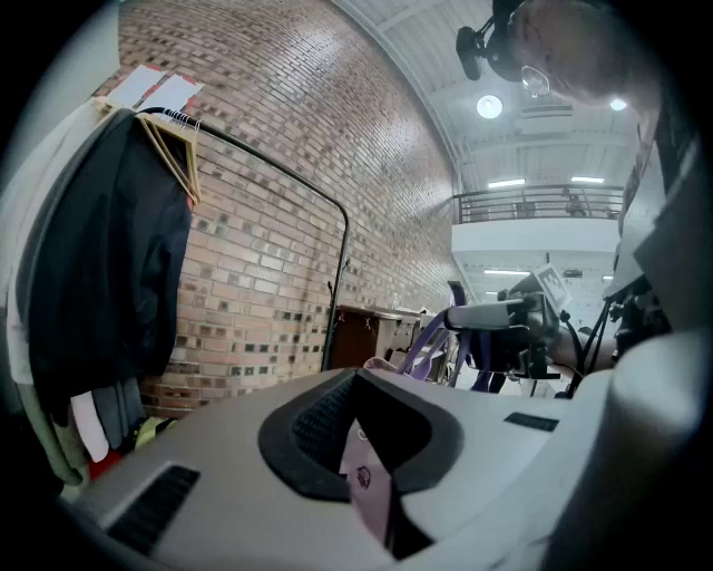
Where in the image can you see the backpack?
(372,493)

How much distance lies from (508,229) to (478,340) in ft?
14.053

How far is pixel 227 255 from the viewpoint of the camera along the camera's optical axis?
2.079 feet

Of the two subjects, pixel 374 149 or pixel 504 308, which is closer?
pixel 504 308

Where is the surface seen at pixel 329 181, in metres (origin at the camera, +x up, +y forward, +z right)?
(0.686, 1.004, -0.190)

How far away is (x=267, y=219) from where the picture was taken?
2.472 feet

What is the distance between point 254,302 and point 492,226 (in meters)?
4.413

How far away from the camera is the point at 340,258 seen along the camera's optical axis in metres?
0.828

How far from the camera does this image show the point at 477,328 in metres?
0.175

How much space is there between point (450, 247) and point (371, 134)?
2956 millimetres

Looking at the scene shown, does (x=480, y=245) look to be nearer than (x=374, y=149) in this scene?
No

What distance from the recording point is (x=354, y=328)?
0.932 meters

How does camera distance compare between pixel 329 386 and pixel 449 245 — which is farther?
pixel 449 245

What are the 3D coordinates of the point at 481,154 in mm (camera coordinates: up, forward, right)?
(3894, 3587, 3697)

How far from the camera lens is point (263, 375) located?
0.768 metres

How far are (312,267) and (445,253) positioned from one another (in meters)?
2.949

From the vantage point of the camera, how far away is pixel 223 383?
0.614 meters

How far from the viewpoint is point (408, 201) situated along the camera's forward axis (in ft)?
5.999
